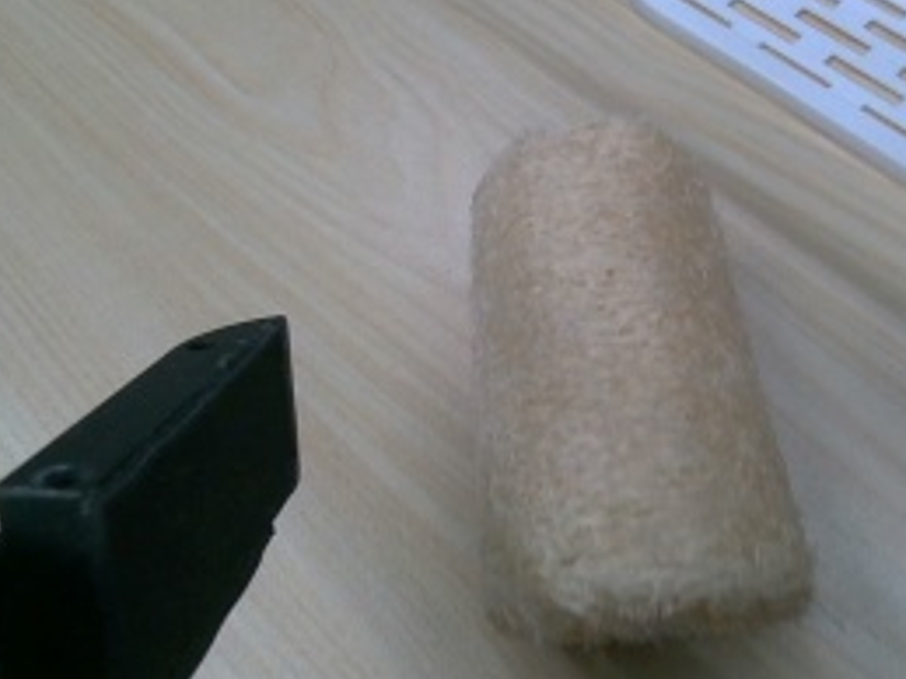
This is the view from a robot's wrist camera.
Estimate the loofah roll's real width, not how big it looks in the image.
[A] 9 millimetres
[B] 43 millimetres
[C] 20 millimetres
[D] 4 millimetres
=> B
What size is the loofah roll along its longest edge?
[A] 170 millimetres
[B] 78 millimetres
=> B
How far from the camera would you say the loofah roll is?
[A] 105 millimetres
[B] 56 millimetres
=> A
